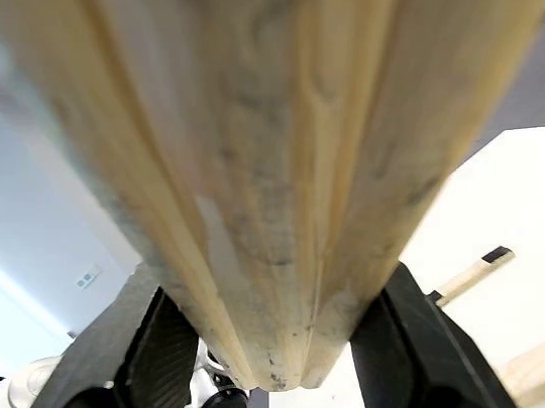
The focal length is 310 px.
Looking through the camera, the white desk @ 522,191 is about 48.9 centimeters away.
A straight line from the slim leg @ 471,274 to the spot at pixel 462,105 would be 45.8 centimeters long.
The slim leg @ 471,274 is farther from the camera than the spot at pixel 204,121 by 36.9 centimeters.
